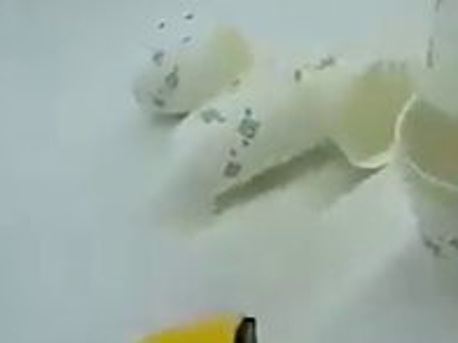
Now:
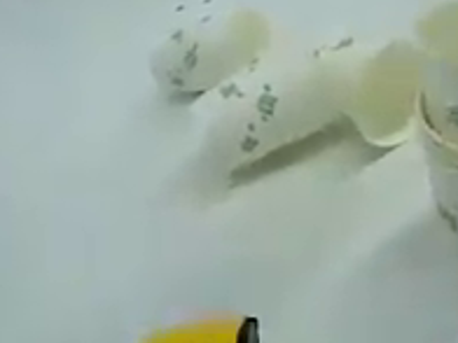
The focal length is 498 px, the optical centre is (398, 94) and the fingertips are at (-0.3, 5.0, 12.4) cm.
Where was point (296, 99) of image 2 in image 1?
[279, 121]
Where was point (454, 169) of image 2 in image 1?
[438, 201]
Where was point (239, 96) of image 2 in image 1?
[220, 121]
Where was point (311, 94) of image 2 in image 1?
[294, 116]
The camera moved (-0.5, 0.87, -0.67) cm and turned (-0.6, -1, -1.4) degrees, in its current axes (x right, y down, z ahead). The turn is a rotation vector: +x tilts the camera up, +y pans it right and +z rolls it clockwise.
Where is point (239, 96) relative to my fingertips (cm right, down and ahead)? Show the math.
Match in image 1: (220, 121)
Lens distortion: small
Corrected for the turn = (220, 121) rotated by (0.6, 1, 1.4) degrees = (229, 111)
Shift in y = 111 - 96 = 15 px
Pixels from centre = 111 - 94 = 17 px
Depth = (focal length * move down - pixels from centre * move ahead) / shift = (498 * 0.87 - 17 * (-0.67)) / 15 = (433.26 - (-11.39)) / 15 = 444.65 / 15 = 29.6 cm
Right of the camera ~ -9.8 cm
Down from the camera ~ 0.2 cm
Offset = (right, down, depth) - fingertips = (-9.8, 0.2, 29.6) - (-0.3, 5.0, 12.4) = (-9.5, -4.8, 17.2) cm
Between the fingers? no
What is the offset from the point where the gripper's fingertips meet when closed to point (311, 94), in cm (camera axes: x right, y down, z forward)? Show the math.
Match in image 1: (294, 116)
Lens distortion: small
Corrected for the turn = (294, 116) rotated by (0.6, 1, 1.4) degrees = (303, 108)
Shift in y = 108 - 94 = 14 px
Pixels from centre = 108 - 94 = 14 px
Depth = (focal length * move down - pixels from centre * move ahead) / shift = (498 * 0.87 - 14 * (-0.67)) / 14 = (433.26 - (-9.38)) / 14 = 442.64 / 14 = 31.6 cm
Right of the camera = (x - centre x) * depth / focal length = (311 - 398) * 31.6 / 498 = -5.5 cm
Down from the camera = (y - centre y) * depth / focal length = (94 - 94) * 31.6 / 498 = 0.0 cm
Offset = (right, down, depth) - fingertips = (-5.5, 0.0, 31.6) - (-0.3, 5.0, 12.4) = (-5.2, -5.0, 19.2) cm
Between the fingers? no
